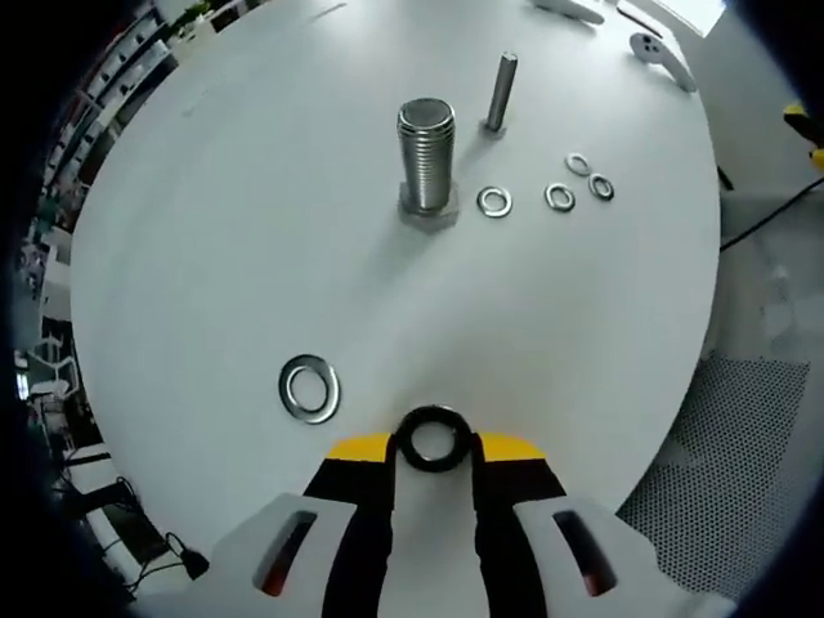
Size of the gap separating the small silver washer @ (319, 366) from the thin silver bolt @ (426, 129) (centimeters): 8.5
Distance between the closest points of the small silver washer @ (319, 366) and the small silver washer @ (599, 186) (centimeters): 18.3
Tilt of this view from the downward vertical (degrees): 9
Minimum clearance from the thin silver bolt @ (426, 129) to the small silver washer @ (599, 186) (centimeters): 9.6
